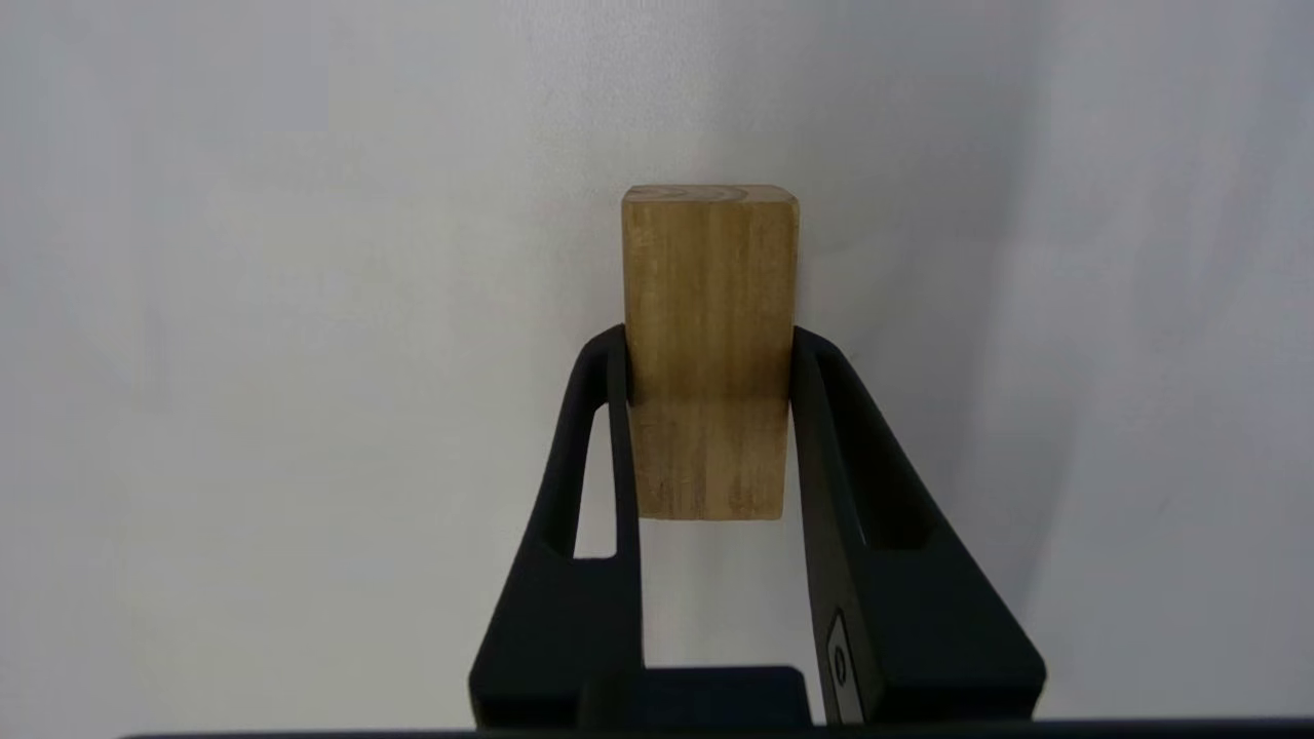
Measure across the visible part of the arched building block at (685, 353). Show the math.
True span ~ 2.8 cm
Opposite edges: (629, 353), (790, 353)
Span in the image = 790 - 629 = 161 px
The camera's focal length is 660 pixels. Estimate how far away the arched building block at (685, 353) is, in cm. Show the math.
Distance = focal length * true span / span in the image = 660 * 2.8 / 161 = 11.5 cm
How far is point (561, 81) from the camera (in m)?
0.132
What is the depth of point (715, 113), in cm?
13.1
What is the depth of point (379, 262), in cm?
14.7
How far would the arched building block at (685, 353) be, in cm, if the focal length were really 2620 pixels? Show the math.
Distance = focal length * true span / span in the image = 2620 * 2.8 / 161 = 45.6 cm
